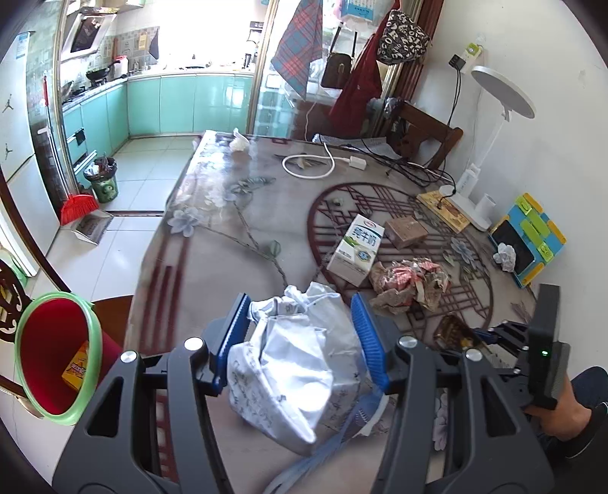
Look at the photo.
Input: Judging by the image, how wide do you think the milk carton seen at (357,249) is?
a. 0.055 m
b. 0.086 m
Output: a.
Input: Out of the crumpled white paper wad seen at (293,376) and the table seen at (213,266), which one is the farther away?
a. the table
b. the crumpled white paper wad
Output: a.
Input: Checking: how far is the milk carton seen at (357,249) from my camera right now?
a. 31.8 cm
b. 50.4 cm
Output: a.
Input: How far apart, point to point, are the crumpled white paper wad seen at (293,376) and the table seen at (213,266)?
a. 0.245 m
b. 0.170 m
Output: a.
